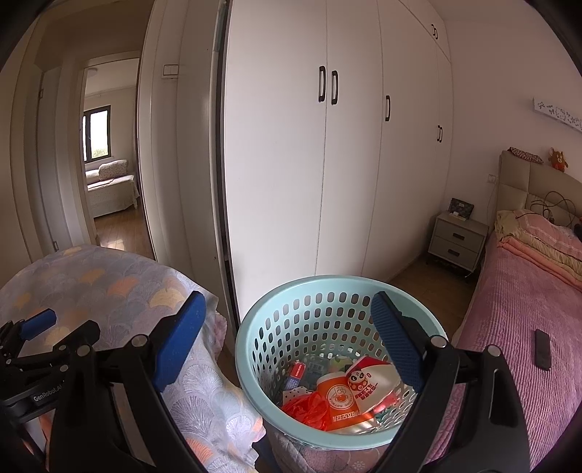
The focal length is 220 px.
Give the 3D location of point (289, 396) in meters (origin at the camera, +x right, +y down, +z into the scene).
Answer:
(-0.001, 0.247, 0.284)

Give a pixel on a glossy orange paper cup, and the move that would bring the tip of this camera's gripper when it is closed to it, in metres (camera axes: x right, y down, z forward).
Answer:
[340, 400], offset (0.073, 0.205, 0.130)

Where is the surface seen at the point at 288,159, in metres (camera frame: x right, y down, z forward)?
(-0.004, -0.214, 0.600)

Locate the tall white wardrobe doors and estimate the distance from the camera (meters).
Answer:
[276, 163], 0.576 meters

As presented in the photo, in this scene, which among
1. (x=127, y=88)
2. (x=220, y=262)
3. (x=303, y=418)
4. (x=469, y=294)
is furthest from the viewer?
(x=127, y=88)

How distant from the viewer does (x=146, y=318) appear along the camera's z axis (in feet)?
0.702

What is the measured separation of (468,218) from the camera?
152.6 cm

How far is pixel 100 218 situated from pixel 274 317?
3874 millimetres

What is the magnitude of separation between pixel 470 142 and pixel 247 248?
2042 millimetres

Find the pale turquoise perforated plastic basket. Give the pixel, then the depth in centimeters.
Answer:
(342,320), 36.9 centimeters

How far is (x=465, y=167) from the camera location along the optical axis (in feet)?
4.876

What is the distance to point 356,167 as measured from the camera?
2.665ft

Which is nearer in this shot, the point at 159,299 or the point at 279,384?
the point at 159,299

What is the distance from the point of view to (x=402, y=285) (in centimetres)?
142.6

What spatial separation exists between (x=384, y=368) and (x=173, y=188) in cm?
105.9

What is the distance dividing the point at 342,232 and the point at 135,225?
276.9 cm

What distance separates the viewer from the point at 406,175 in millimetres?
1112

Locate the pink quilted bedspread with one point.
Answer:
(517, 328)

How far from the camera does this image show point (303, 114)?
0.574 m

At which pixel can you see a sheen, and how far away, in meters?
(371, 380), 0.254 meters

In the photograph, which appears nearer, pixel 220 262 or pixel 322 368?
pixel 322 368

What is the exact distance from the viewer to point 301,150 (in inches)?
24.36
